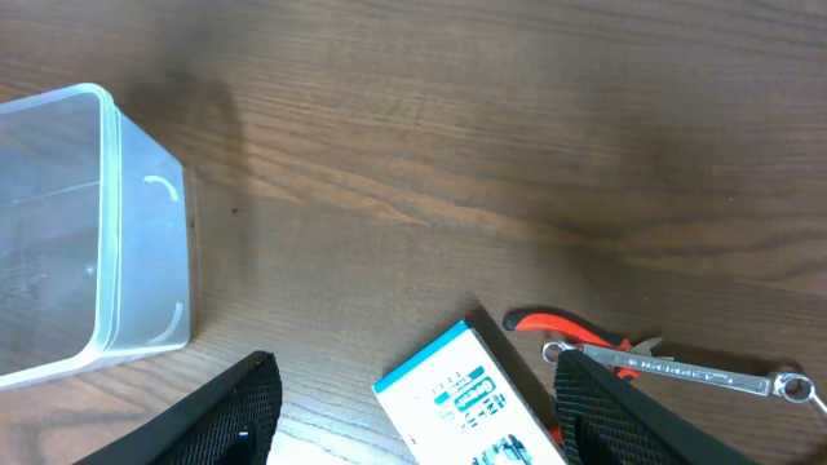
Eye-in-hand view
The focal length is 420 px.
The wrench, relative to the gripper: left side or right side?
right
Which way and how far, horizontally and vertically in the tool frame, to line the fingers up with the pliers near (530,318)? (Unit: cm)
8 to the right, 10 down
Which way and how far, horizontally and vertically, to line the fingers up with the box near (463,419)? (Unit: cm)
3 to the right, 14 down
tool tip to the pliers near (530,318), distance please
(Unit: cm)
21
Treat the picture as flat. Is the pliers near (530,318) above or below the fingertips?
above
